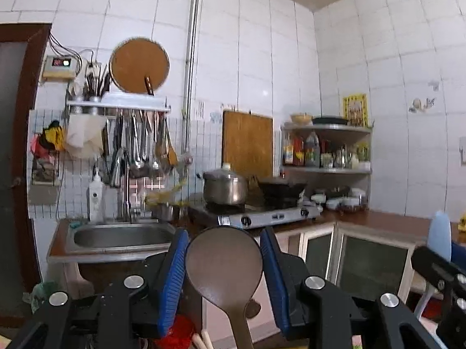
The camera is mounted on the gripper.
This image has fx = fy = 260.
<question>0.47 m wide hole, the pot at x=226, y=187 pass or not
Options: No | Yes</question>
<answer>Yes</answer>
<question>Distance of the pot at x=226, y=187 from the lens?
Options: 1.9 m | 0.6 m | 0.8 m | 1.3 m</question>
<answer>1.3 m</answer>
